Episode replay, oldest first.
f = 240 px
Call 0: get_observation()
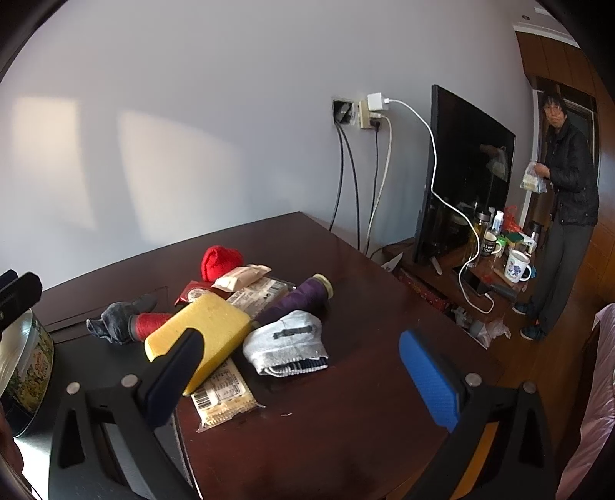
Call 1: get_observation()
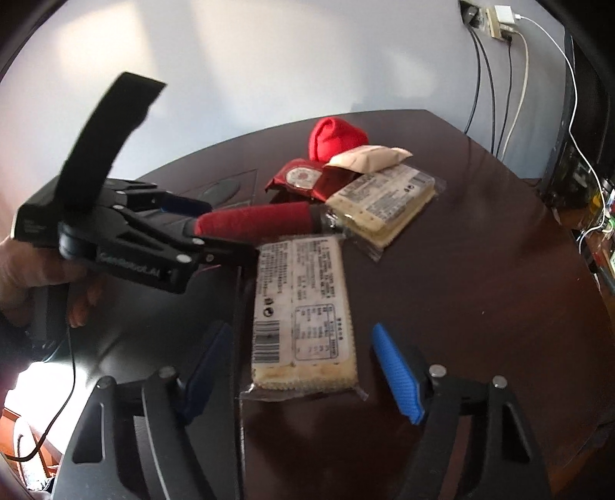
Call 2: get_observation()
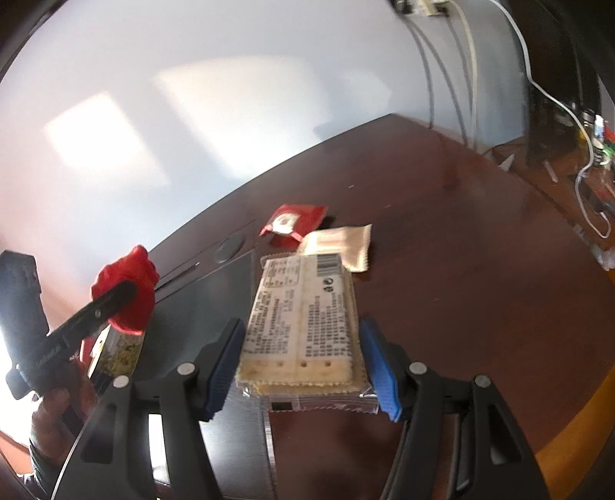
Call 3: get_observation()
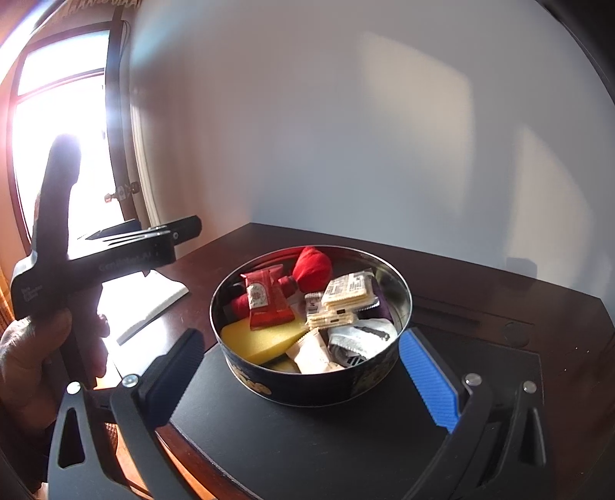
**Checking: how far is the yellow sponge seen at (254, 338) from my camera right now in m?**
About 0.276 metres

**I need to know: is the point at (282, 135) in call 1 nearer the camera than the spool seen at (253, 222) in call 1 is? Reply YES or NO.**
NO

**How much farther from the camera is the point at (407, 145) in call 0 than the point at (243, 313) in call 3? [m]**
0.389 metres

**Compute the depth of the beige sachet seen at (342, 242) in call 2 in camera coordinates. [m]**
About 0.231 metres

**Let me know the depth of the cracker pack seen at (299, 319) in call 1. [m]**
About 0.130 metres

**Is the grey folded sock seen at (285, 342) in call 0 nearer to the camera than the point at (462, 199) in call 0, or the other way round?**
The grey folded sock seen at (285, 342) in call 0

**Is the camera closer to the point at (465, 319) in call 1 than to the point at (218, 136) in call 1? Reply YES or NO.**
YES

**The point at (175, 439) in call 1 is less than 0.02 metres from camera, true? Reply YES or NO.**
NO

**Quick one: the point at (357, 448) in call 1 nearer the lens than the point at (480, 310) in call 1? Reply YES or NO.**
YES

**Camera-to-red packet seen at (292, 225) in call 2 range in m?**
About 0.286 metres

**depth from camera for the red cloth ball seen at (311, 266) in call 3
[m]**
About 0.360 metres

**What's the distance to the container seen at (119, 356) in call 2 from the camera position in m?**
About 0.268 metres

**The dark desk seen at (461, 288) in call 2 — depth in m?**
About 0.159 metres

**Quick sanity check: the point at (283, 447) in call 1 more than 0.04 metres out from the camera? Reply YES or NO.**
YES

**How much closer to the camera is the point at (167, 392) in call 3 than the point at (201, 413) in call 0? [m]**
0.100 metres

